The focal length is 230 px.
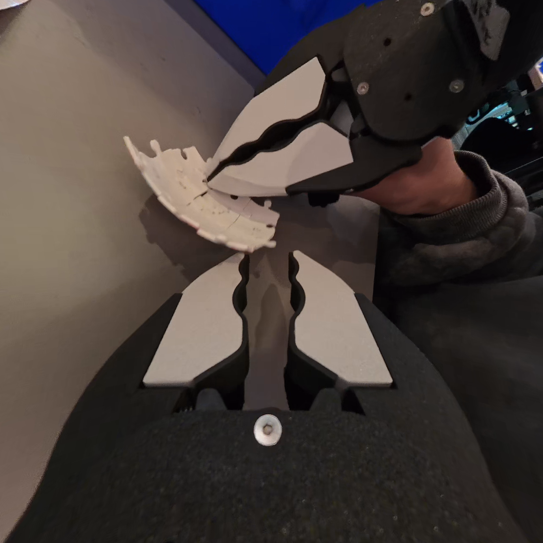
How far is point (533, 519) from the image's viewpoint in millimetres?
136

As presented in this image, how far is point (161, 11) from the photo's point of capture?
0.564 ft

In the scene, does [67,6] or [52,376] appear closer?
[52,376]

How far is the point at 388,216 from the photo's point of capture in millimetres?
281

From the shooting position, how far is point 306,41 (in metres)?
0.13

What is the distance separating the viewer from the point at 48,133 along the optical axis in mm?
117

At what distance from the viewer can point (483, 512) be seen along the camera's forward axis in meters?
0.04

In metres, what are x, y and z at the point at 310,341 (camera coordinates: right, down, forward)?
(0.013, 0.023, 0.074)

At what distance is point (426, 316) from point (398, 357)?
208mm

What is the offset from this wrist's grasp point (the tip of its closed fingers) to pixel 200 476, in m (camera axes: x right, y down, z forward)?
(-0.012, 0.048, -0.101)

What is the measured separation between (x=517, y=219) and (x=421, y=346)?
136 millimetres

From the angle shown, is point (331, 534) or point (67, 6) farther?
point (67, 6)

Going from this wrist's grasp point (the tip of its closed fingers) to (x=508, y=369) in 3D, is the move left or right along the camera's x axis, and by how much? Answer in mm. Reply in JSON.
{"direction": "right", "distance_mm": 185}

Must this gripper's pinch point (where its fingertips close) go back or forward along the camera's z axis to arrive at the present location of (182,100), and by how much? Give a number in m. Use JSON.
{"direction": "forward", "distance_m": 0.023}

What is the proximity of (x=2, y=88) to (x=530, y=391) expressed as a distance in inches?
14.36

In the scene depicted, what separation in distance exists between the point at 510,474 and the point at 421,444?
184mm

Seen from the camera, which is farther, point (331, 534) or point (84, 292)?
point (84, 292)

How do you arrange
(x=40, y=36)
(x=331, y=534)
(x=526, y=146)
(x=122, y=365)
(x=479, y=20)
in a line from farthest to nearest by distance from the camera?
(x=526, y=146) → (x=40, y=36) → (x=479, y=20) → (x=122, y=365) → (x=331, y=534)

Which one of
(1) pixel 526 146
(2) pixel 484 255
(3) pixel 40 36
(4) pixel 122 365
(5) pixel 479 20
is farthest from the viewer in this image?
(1) pixel 526 146

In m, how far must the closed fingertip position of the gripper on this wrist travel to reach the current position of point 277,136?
0.08

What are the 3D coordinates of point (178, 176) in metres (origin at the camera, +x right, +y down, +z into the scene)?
(-0.059, -0.060, 0.143)

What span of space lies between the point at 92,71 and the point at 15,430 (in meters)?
0.19

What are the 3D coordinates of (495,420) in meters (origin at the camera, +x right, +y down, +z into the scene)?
(0.163, 0.108, 0.166)

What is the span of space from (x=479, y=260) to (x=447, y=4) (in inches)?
7.39

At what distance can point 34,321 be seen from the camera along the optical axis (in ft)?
0.33

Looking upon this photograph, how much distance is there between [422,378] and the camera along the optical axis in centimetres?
6.3

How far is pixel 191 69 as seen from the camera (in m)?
0.18
